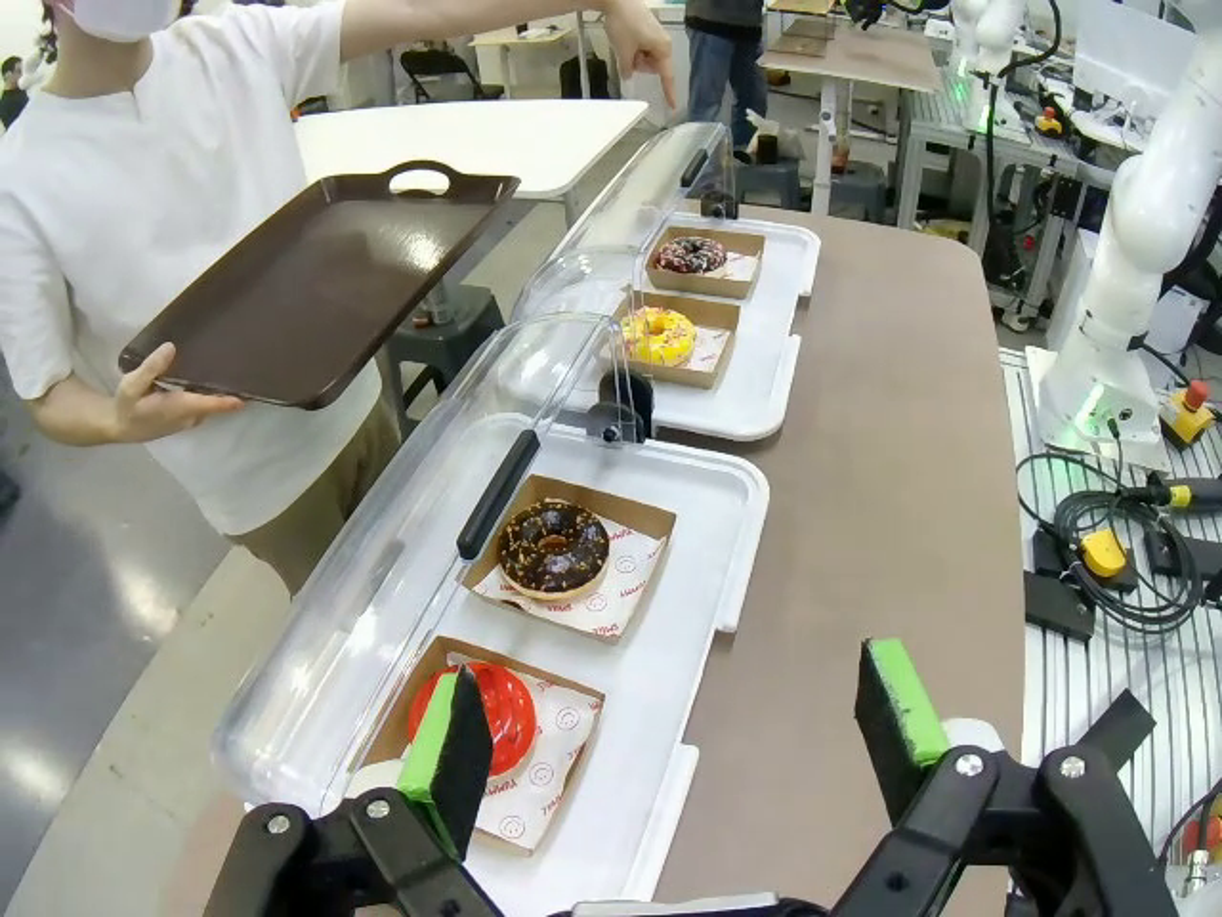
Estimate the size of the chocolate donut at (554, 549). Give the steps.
Actual size ≈ 8.9 cm
Edge pixels: (499, 550), (608, 550)
Size in pixels = 608 - 499 = 109 px
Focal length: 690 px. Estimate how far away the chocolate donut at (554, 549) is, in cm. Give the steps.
Depth = focal length · actual size / size in pixels = 690 · 8.9 / 109 = 56.3 cm
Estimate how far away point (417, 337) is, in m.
1.711
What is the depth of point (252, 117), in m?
0.587
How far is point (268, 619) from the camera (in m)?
1.595
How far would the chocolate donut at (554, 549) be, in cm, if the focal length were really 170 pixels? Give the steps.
Depth = focal length · actual size / size in pixels = 170 · 8.9 / 109 = 13.9 cm
